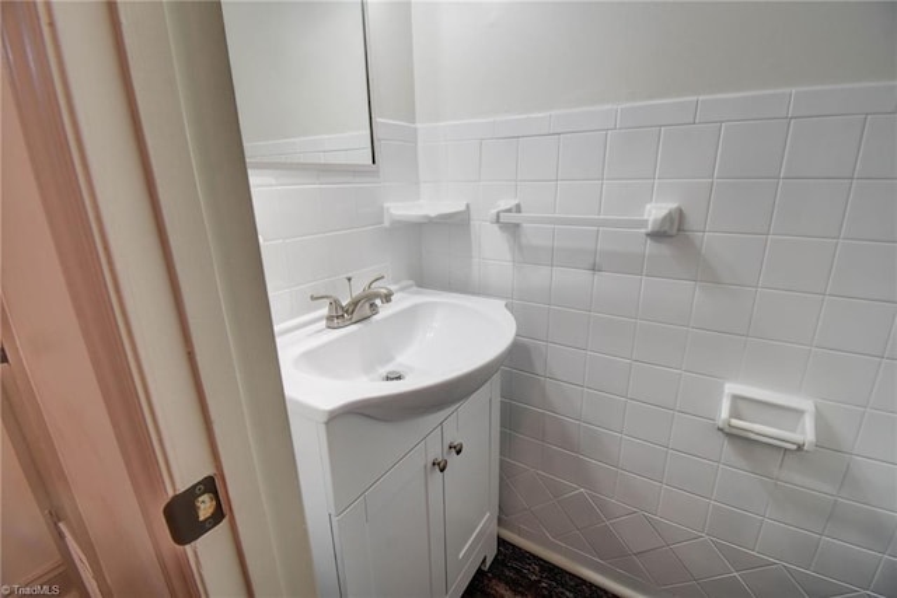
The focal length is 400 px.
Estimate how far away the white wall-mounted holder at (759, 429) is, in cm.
91.2
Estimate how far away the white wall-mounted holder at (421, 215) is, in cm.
122.1
